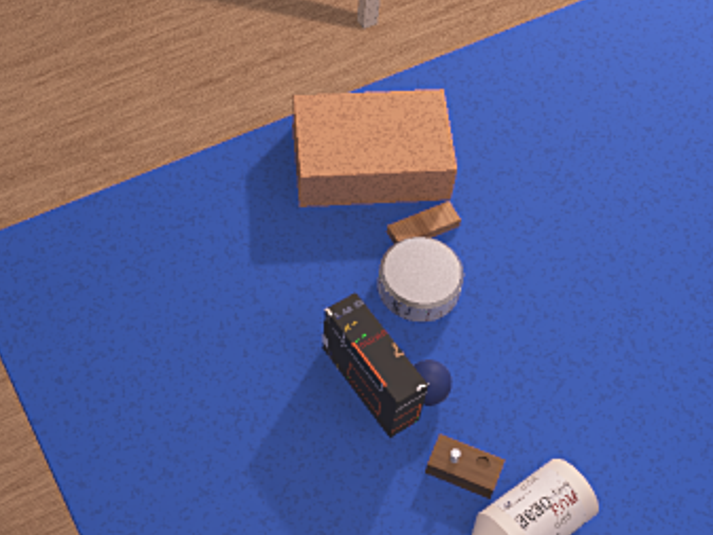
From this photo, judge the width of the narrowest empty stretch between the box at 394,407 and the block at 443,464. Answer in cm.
2.8 cm.
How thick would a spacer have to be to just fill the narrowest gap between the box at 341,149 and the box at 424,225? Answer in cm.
1.0 cm.
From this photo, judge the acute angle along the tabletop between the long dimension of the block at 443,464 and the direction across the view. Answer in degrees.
22 deg.
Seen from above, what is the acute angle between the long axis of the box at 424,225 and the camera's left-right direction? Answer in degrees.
27 deg.
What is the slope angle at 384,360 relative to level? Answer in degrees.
1 deg.
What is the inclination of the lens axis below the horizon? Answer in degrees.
58 deg.
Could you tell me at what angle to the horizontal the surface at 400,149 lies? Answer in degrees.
0 deg.
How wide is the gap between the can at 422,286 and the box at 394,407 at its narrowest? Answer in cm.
4.5 cm.
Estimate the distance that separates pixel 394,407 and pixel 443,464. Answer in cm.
7.5 cm.
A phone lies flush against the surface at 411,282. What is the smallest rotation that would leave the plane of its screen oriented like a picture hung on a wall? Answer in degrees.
90 deg.
